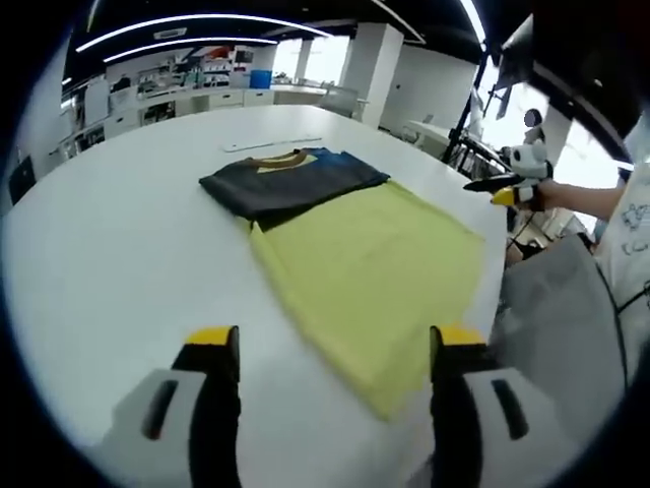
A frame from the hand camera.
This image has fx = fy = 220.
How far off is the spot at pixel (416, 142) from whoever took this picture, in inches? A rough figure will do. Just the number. 91
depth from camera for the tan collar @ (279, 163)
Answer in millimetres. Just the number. 386
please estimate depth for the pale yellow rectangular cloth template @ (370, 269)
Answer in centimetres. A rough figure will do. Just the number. 24
